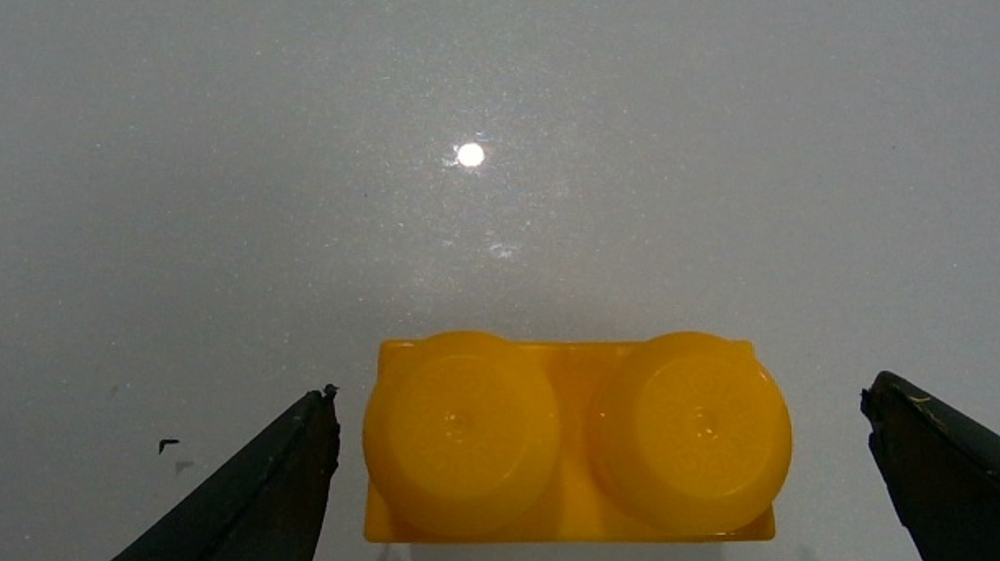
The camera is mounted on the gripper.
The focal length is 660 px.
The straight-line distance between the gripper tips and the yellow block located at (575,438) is 1.2 cm.
